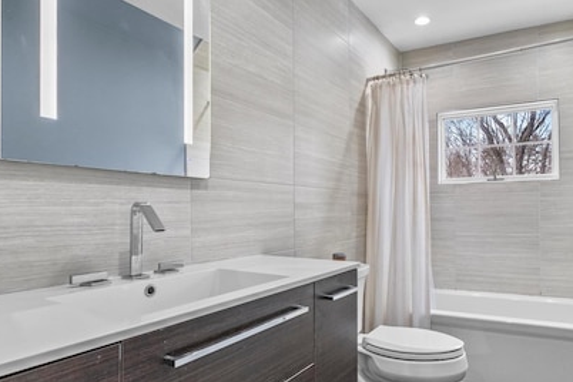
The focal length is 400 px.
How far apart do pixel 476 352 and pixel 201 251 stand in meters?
1.84

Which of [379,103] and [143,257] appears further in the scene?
[379,103]

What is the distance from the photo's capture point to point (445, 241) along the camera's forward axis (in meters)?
3.15

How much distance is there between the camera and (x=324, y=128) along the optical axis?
2.39 meters

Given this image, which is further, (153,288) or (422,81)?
(422,81)

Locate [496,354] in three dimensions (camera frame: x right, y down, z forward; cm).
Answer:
(129, 100, 222)

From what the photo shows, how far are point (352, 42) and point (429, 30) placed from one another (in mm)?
790

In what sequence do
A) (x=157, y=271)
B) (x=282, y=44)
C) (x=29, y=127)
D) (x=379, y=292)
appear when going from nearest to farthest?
(x=29, y=127), (x=157, y=271), (x=282, y=44), (x=379, y=292)

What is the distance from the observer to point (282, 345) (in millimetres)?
1104

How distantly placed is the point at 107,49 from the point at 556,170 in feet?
9.67

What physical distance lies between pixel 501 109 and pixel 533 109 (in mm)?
239

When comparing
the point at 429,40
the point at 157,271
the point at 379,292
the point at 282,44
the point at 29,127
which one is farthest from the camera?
the point at 429,40

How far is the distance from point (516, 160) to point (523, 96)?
19.5 inches

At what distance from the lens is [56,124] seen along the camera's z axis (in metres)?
1.20

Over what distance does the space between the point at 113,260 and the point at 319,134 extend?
1.38 m

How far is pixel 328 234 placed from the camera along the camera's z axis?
237 centimetres

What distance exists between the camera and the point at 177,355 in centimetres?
83

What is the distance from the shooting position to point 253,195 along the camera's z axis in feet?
6.07

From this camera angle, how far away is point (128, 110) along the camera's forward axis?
54.5 inches

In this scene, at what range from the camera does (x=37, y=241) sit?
1.15 metres

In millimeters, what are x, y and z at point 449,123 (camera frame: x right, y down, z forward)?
(1417, -585, 3275)

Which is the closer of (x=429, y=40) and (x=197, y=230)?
(x=197, y=230)

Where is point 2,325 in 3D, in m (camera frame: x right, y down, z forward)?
(-0.51, 0.25, 0.80)
